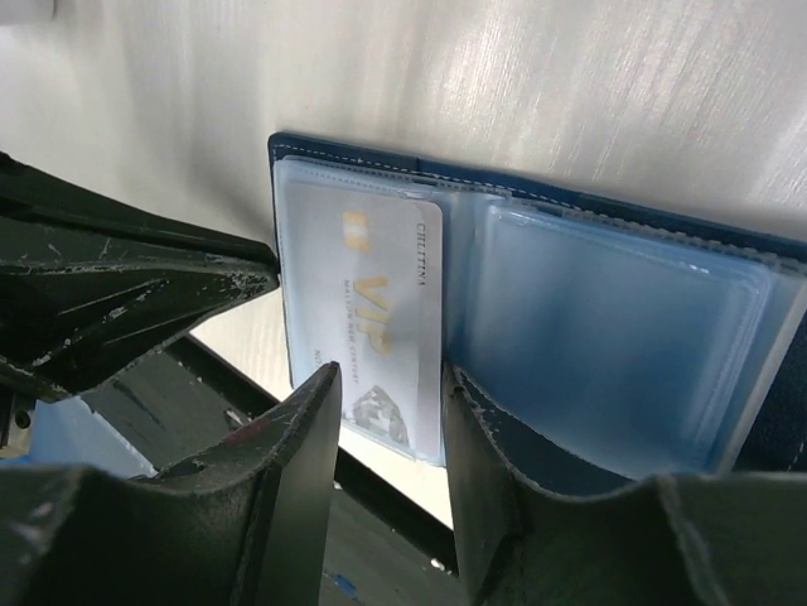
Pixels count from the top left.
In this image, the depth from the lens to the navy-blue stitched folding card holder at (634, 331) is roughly 10.8 cm.
